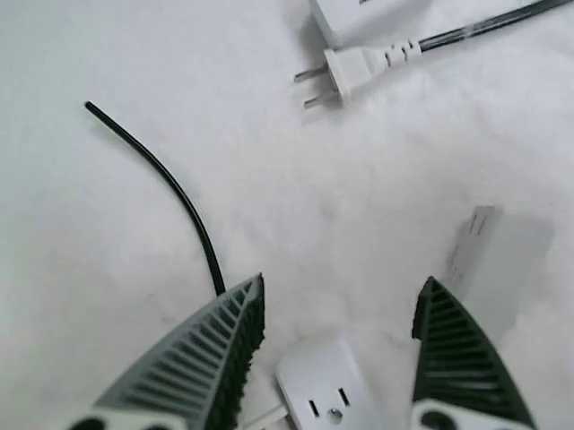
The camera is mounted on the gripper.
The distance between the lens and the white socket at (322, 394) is 0.156 m.
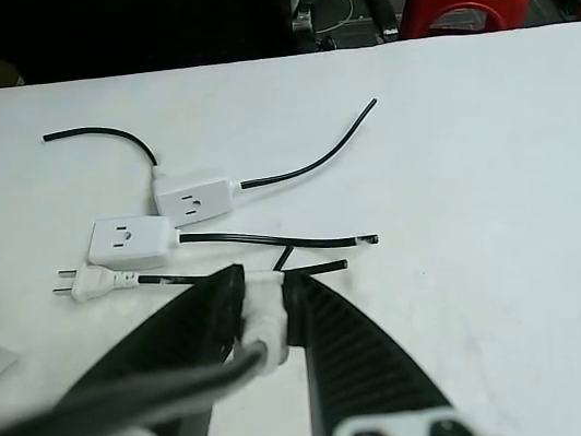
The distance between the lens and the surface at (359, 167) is 0.363 m.
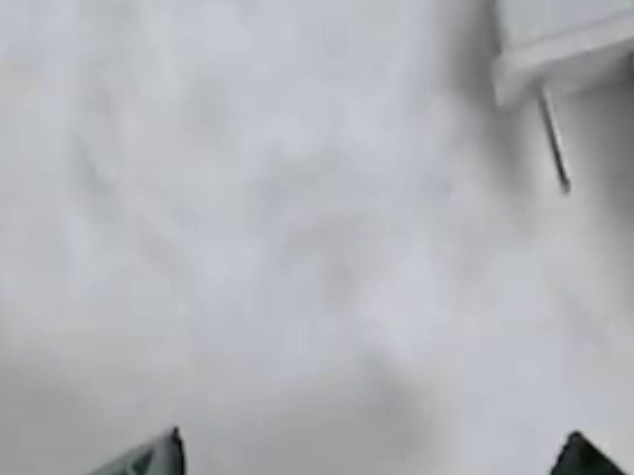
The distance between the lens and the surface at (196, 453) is 0.140 m.
